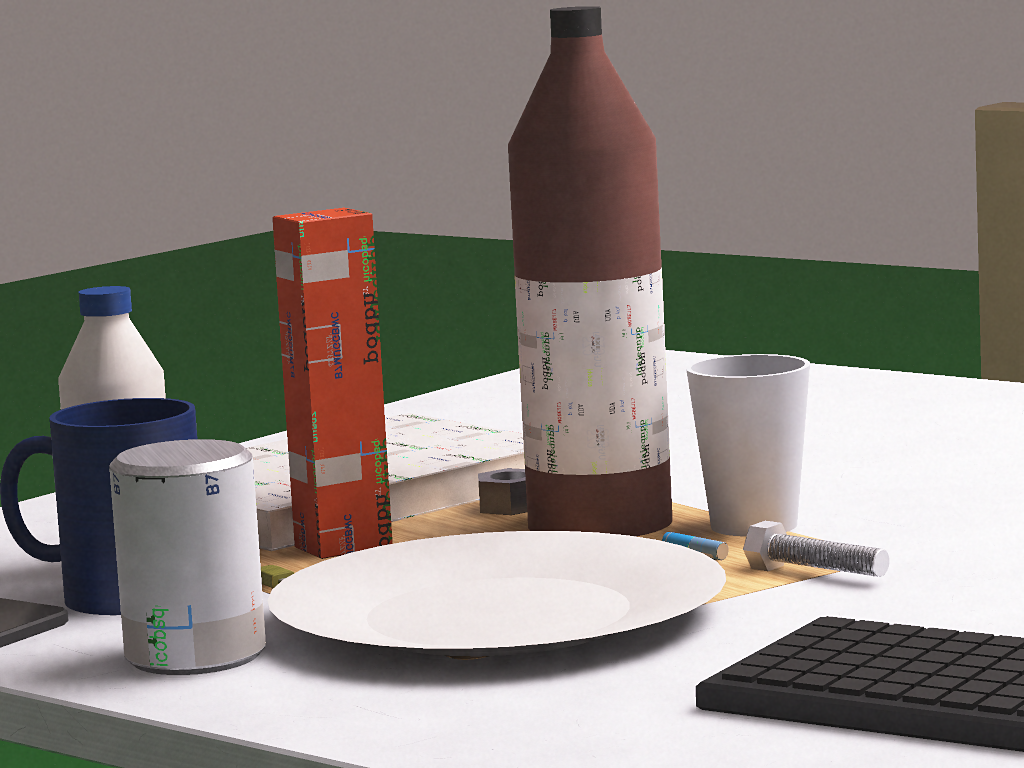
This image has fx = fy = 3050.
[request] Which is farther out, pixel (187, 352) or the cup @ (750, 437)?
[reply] Pixel (187, 352).
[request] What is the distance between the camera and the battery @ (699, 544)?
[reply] 175 centimetres.
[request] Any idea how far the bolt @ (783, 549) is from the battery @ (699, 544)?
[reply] 6 centimetres.
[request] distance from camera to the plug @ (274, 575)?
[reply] 173 centimetres.
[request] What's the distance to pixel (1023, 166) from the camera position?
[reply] 426 centimetres.
